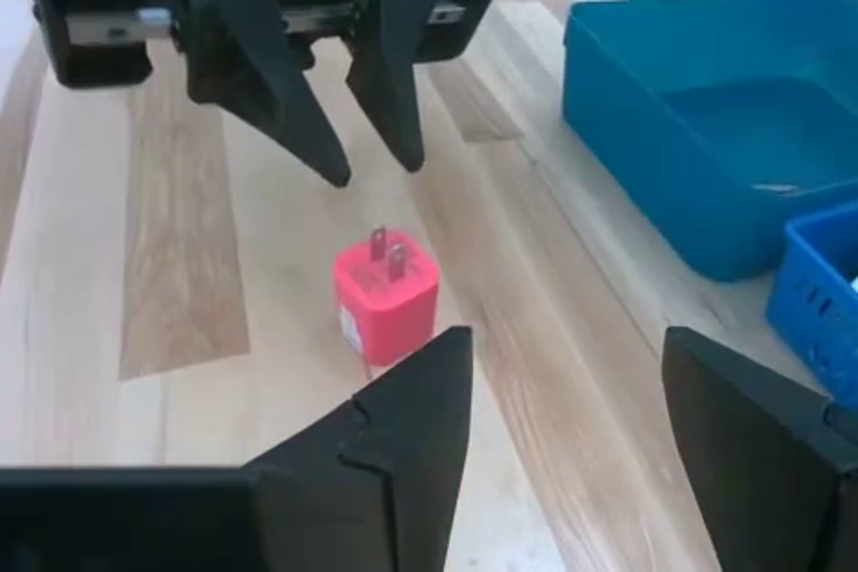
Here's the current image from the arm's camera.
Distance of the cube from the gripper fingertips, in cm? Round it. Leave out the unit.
13
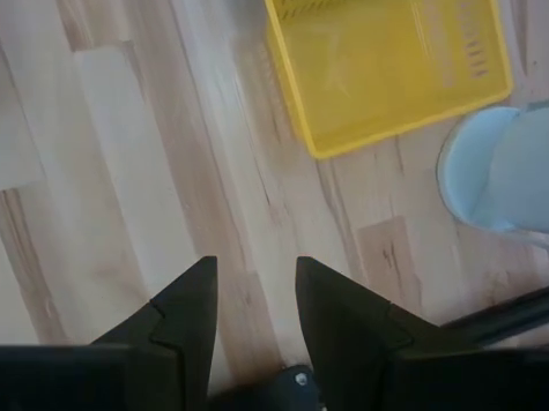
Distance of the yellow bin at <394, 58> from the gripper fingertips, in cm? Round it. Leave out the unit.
27
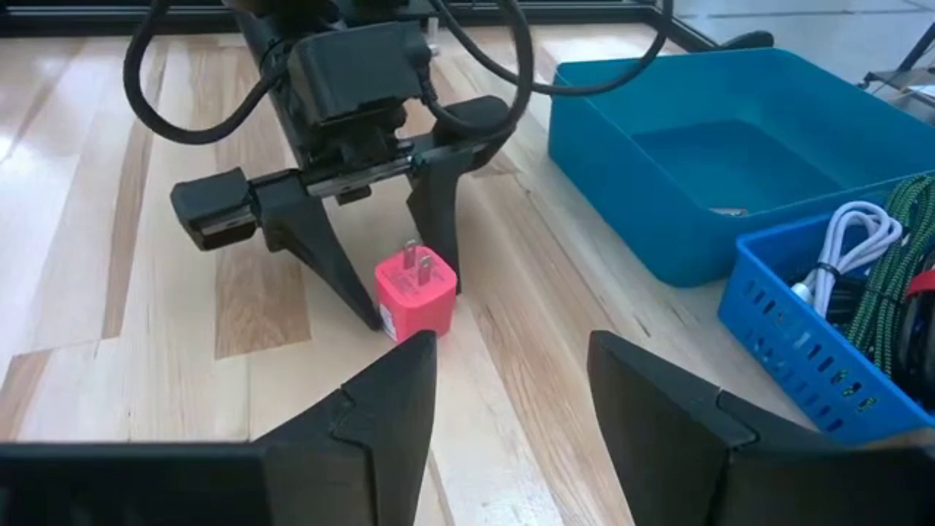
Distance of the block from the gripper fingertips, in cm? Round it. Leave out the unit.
12
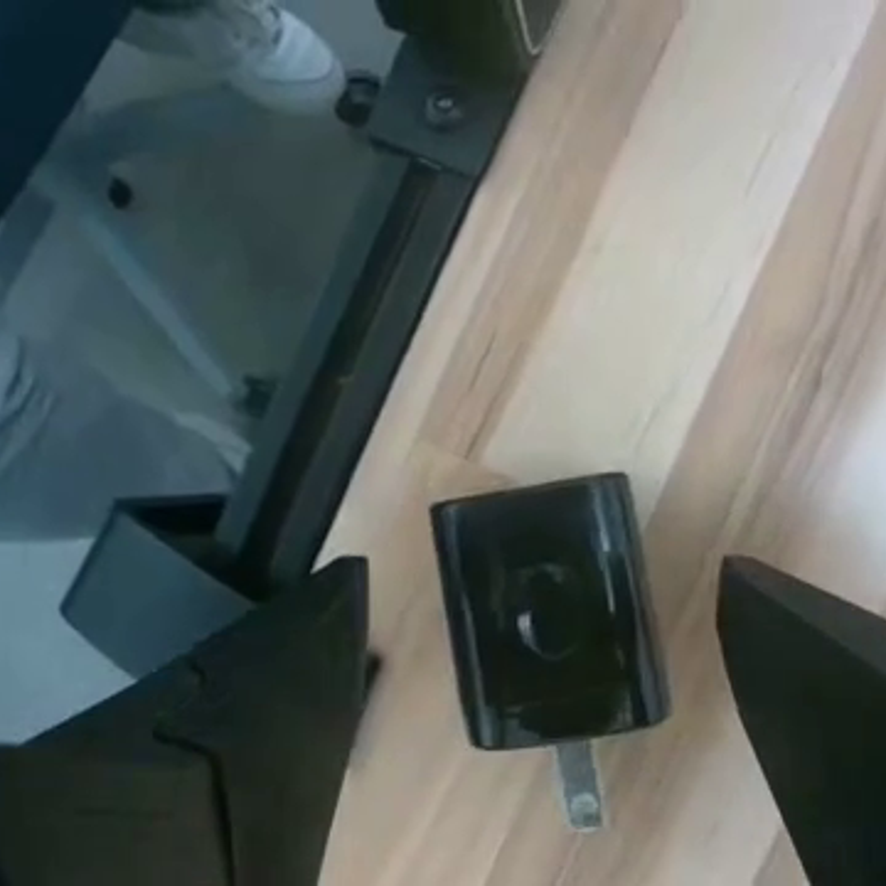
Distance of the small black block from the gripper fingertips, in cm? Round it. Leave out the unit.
1
